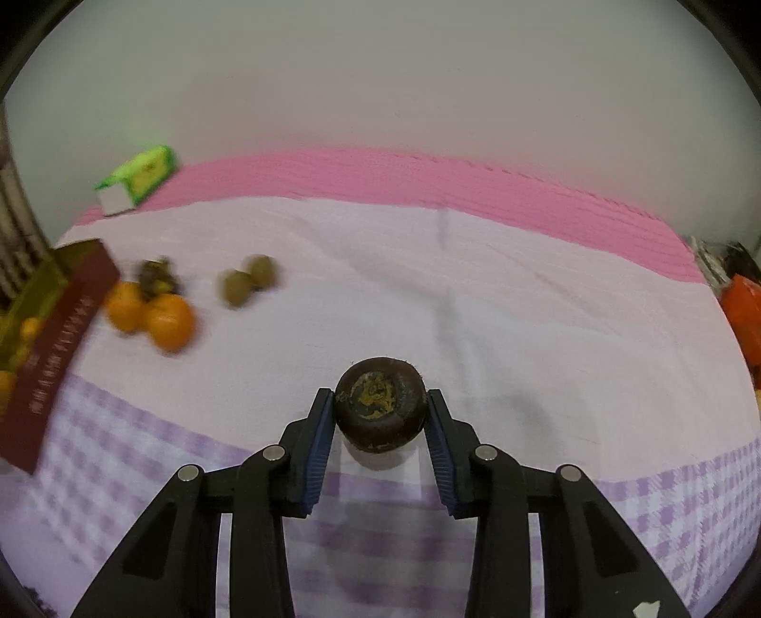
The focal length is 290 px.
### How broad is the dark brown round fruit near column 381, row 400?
3.6 cm

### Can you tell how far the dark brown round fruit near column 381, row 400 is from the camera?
10.7 cm

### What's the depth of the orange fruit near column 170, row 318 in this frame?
14.9 cm

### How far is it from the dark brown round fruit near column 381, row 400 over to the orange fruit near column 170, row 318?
14.2 cm

